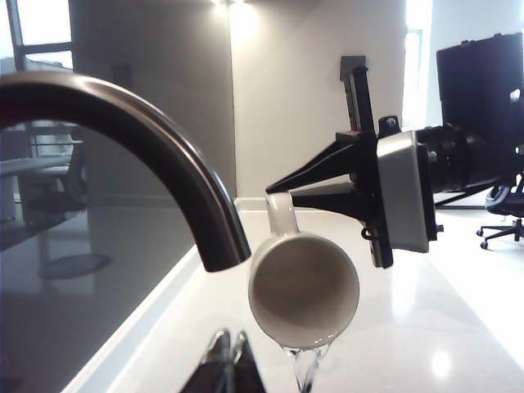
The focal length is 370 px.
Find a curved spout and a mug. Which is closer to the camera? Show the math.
Curved spout: at (92, 102), depth ≈ 16.1 cm
Mug: at (303, 291), depth ≈ 31.8 cm
Compare the depths: 16.1 < 31.8
Closer to the camera: curved spout
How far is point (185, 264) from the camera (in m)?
0.84
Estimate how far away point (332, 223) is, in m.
1.25
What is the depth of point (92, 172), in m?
0.52
